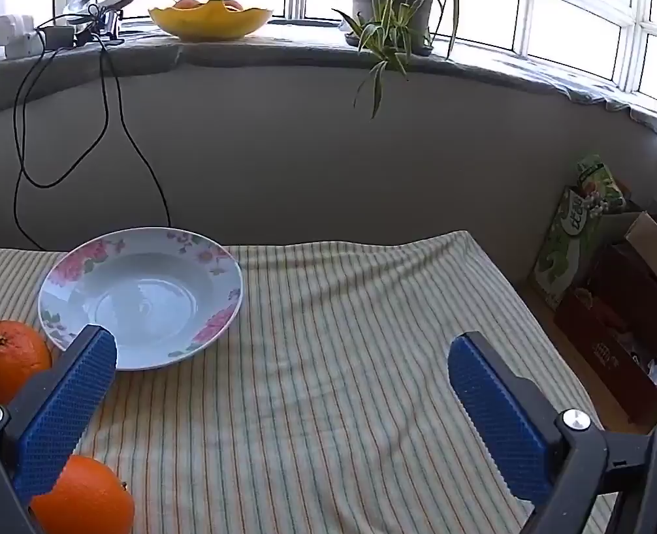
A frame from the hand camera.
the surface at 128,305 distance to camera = 324 millimeters
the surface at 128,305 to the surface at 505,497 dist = 339 millimeters
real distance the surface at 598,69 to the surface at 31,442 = 2119 millimeters
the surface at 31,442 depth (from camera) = 57 millimeters
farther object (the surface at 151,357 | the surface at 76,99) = the surface at 76,99
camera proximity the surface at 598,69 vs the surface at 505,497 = the surface at 505,497
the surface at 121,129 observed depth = 489 millimeters
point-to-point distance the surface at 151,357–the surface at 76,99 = 412 millimeters
